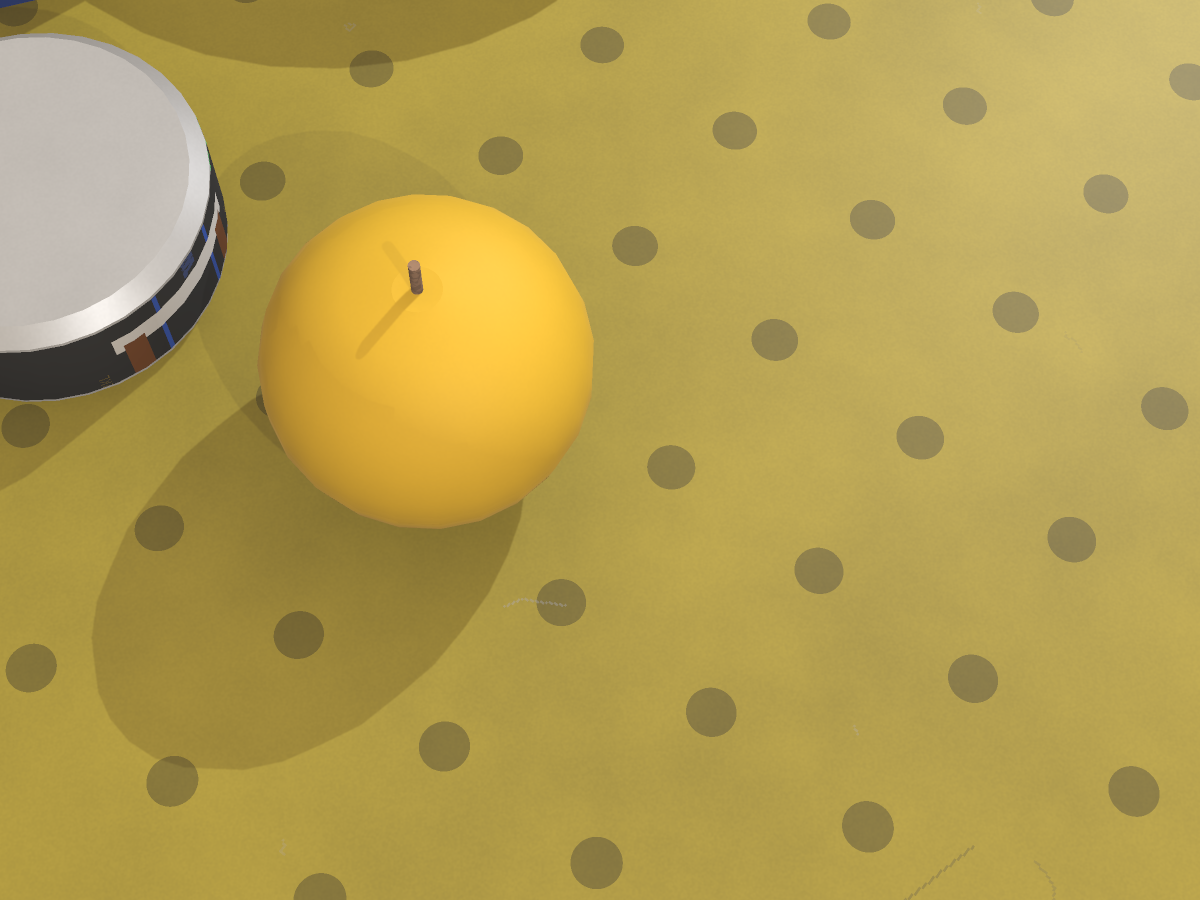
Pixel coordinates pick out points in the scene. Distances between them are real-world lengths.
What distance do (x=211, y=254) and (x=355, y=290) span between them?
0.07 m

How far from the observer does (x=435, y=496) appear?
0.41 meters

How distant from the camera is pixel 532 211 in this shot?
48.9 centimetres

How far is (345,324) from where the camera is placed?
1.319 feet

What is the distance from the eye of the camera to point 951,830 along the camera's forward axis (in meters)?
0.43

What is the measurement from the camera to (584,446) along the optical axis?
0.46m

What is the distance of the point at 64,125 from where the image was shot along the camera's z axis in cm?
45.5

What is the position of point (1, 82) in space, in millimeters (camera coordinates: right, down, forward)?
(-140, -86, 459)

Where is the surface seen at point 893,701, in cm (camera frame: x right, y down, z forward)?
(6.6, 5.7, 44.0)

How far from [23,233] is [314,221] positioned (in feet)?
0.24

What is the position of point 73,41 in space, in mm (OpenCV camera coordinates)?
(-125, -97, 464)

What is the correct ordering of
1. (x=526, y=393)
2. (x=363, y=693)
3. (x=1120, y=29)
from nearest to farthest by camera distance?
1. (x=526, y=393)
2. (x=363, y=693)
3. (x=1120, y=29)

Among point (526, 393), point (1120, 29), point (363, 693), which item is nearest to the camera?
point (526, 393)

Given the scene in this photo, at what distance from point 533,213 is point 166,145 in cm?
9.1

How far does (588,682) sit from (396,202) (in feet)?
0.38

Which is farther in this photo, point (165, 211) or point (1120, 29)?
point (1120, 29)

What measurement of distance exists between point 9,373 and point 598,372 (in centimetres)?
13.7

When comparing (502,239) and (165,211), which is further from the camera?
(165,211)

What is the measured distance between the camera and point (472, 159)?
0.49 metres

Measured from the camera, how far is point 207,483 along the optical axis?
0.46 metres

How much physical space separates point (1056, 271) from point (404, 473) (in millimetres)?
179

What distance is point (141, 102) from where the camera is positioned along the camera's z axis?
458 millimetres

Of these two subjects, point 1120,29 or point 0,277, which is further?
point 1120,29
